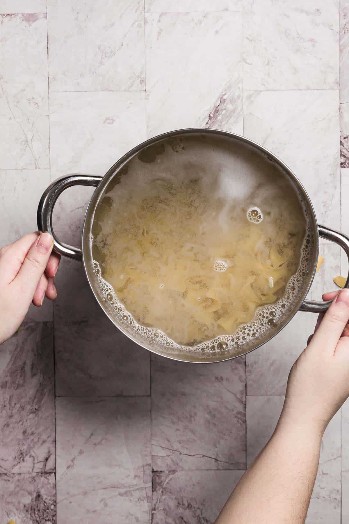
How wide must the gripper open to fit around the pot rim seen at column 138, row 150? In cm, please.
21.9cm
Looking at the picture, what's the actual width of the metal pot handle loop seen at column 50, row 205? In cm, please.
7.2cm
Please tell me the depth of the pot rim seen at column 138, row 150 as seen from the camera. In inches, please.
17.5in
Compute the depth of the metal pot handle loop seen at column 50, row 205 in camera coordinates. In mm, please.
439mm
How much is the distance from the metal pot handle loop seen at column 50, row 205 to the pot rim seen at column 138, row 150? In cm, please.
9.8cm
